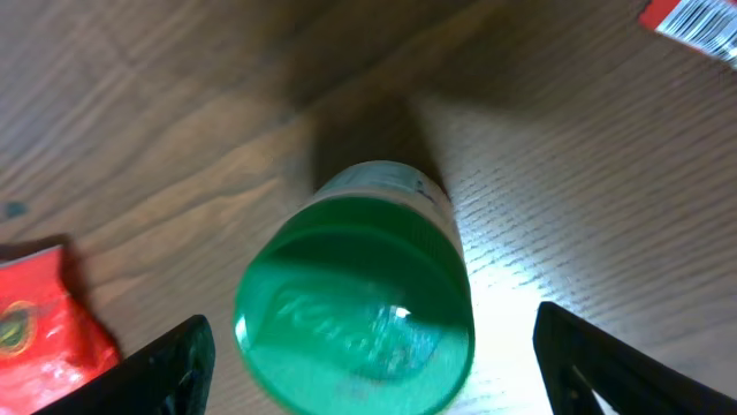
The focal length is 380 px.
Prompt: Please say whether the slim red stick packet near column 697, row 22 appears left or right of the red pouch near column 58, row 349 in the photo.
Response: right

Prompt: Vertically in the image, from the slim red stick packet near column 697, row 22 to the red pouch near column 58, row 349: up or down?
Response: down

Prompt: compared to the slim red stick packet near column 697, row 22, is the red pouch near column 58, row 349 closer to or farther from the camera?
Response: farther

